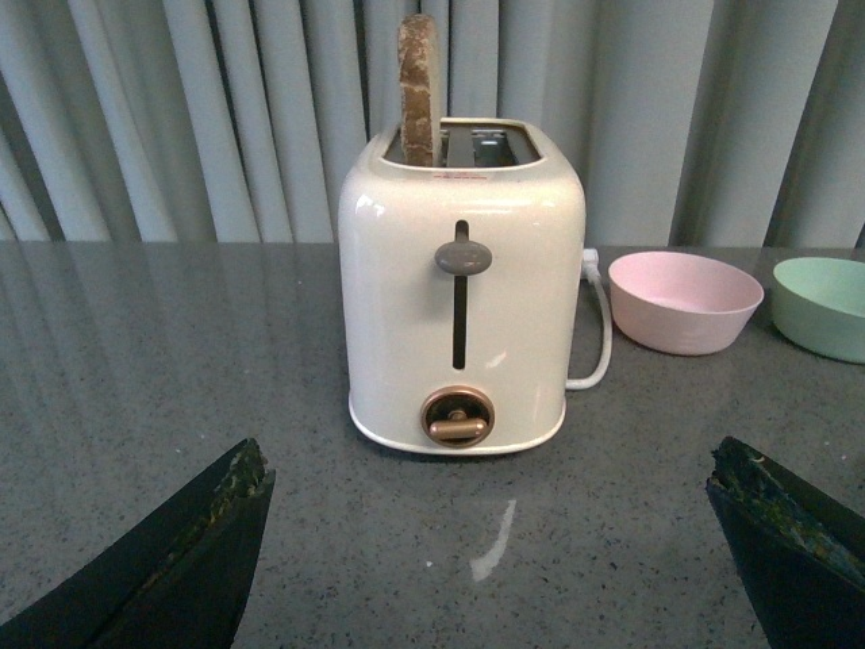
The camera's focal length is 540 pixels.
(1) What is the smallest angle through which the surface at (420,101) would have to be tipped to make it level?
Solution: 78°
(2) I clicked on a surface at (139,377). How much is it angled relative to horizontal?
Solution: 0°
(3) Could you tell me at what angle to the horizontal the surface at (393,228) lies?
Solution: 77°
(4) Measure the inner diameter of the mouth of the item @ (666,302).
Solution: 0.111m
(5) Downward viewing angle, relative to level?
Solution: 28°
